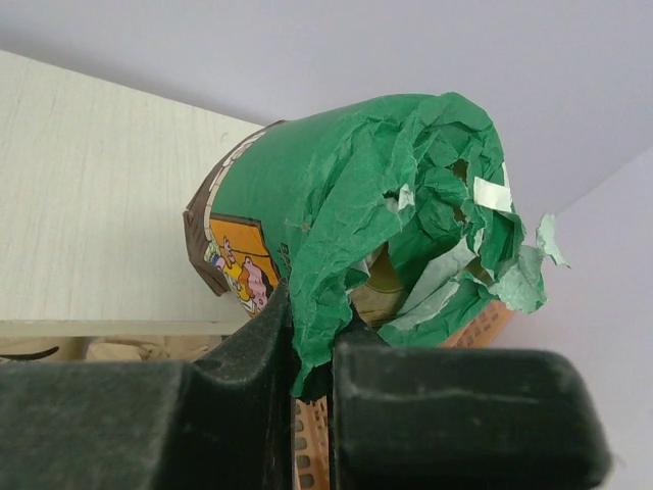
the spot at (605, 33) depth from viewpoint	35.6 cm.
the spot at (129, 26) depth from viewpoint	27.8 cm.
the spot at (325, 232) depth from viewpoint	9.4 cm.
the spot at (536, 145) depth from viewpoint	45.7 cm.
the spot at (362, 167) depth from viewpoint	9.7 cm.
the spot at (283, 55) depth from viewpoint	31.9 cm.
